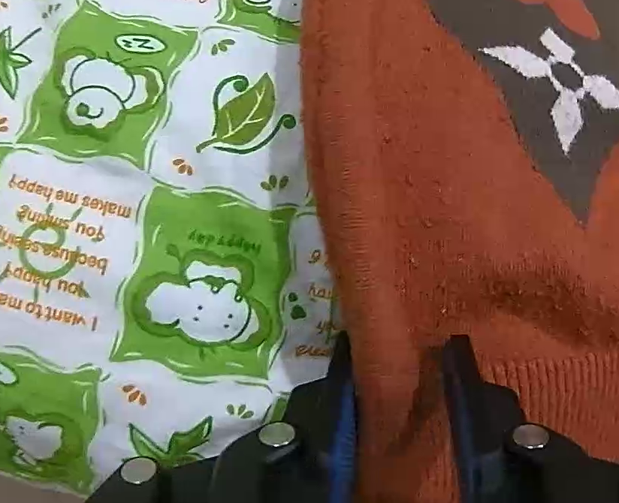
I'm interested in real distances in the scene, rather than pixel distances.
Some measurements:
what is distance between the spot at pixel (333, 100) and the spot at pixel (124, 40)
Tell me briefly.
Answer:
About 6.6 centimeters, straight-line.
What's the camera depth reading for the spot at pixel (159, 452)? Answer in a sentence.
Answer:
I'd say 11.1 centimeters.
Is there a rust-orange knit sweater in view? Write 1 for yes and 0 for no.
Answer:
1
